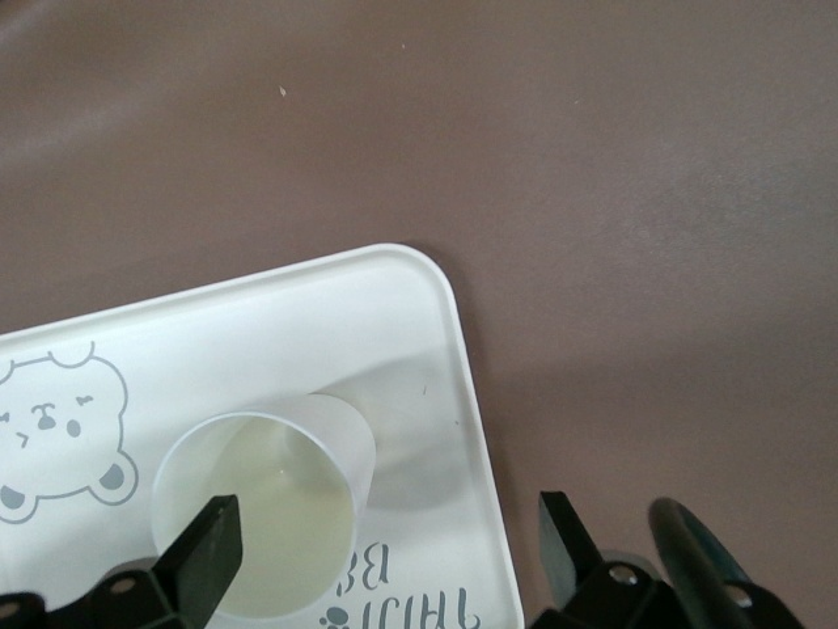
The sideways correction needed to align the end effector with the cup is 5.4 centimetres left.
The forward distance from the fingertips along the approach axis to the cup is 9.6 centimetres.
In this camera frame, the fingers aim at the tray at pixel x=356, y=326 once they move up.
